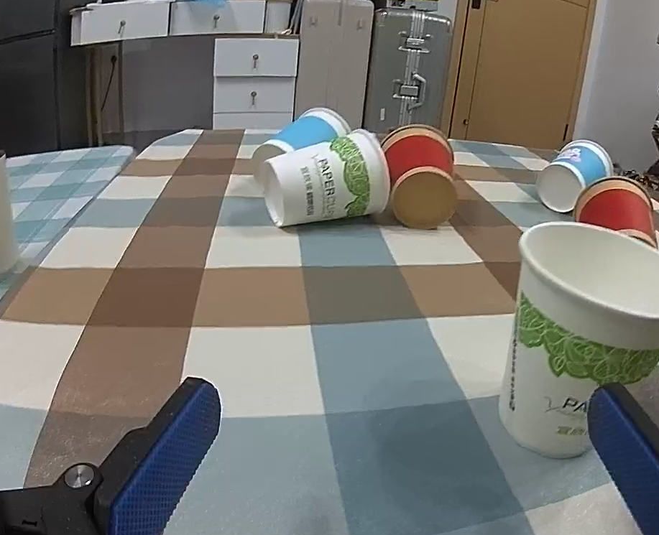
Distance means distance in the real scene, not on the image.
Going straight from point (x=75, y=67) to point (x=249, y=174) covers 2.10 m.
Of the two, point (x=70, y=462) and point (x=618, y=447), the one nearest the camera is point (x=618, y=447).
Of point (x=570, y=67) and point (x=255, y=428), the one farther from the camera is point (x=570, y=67).
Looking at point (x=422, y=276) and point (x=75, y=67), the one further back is point (x=75, y=67).
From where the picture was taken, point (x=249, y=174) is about 0.53 m away.
